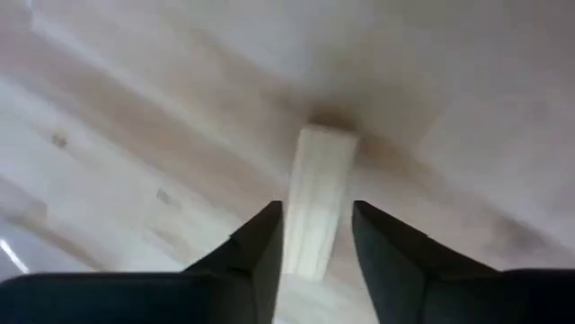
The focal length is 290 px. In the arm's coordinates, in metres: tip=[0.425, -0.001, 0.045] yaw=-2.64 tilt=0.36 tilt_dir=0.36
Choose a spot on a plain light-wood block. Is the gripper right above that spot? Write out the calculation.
Plain light-wood block: at (321, 181)
Where the gripper would land: (330, 193)
Error right in the picture: about -0.005 m
Error up in the picture: about 0.006 m
Picture right, in the arm's axes = (cos(yaw), sin(yaw)) = (cos(-2.64), sin(-2.64)) = (-0.877, -0.481)
Picture up, in the arm's axes = (-sin(yaw), cos(yaw)) = (0.481, -0.877)
Move = error right * picture right + error up * picture up = -0.005 * (-0.877, -0.481) + 0.006 * (0.481, -0.877) = (0.007, -0.003) m
Target = tip + move = (0.425, -0.001) + (0.007, -0.003) = (0.432, -0.004) m
Distance to move = sqrt(0.007^2 + (-0.003)^2) = 0.008 m
Lined up (within 0.02 m)? 0.008 < 0.02, so yes
